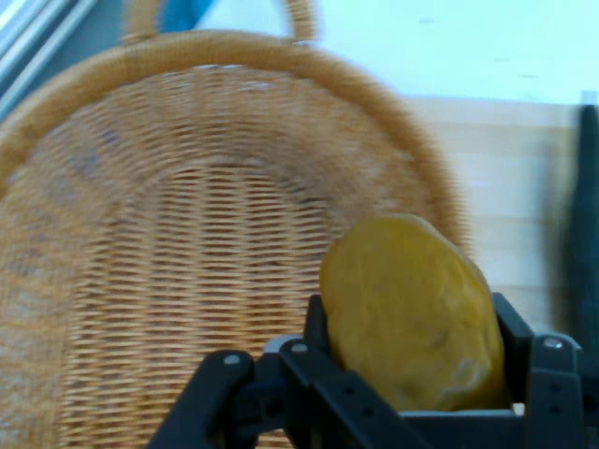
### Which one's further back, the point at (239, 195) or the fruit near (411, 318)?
the point at (239, 195)

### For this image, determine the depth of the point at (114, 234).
34.9 centimetres

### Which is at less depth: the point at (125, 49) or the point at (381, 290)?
the point at (381, 290)

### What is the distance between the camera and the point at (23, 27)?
46.4 centimetres

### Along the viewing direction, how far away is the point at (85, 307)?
33.2 centimetres

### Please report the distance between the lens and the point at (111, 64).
31.6 centimetres

